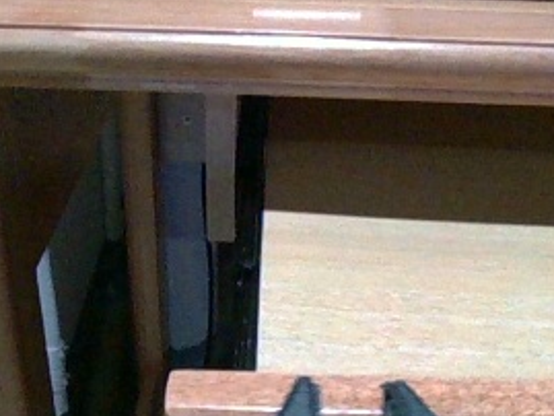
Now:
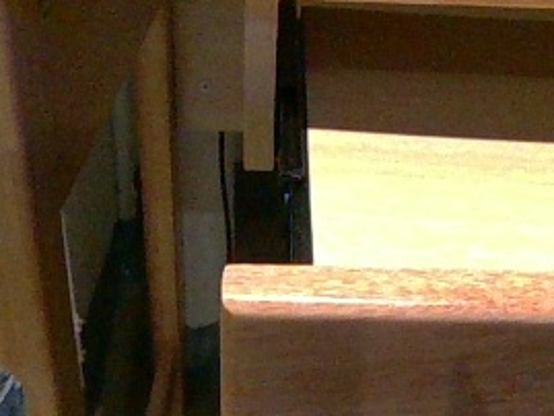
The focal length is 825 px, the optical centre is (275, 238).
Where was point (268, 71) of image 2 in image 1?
[228, 154]
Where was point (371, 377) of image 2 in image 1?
out of view
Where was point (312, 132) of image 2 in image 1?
[268, 215]
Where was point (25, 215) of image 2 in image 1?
[1, 282]
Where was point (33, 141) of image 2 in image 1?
[8, 213]
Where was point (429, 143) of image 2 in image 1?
[378, 224]
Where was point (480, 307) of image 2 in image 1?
out of view
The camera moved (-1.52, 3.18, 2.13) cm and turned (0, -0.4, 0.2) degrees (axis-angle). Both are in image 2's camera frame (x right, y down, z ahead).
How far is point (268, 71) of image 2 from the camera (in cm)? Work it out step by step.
Same point in image 1: (228, 154)
Lens distortion: small
Without the rotation = (228, 154) rotated by (0, 0.4, -0.2) degrees = (233, 154)
Parallax in y = 154 - 71 = 83 px
Pixels from centre = 154 - 238 = -84 px
Depth = (focal length * move down - pixels from centre * move ahead) / parallax = (825 * 3.18 - (-84) * 2.13) / 83 = (2623.5 - (-178.92)) / 83 = 2802.42 / 83 = 33.8 cm
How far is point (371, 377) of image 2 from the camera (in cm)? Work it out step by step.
Same point in image 1: out of view, so can't triangulate
Estimated depth ~ 21.2 cm
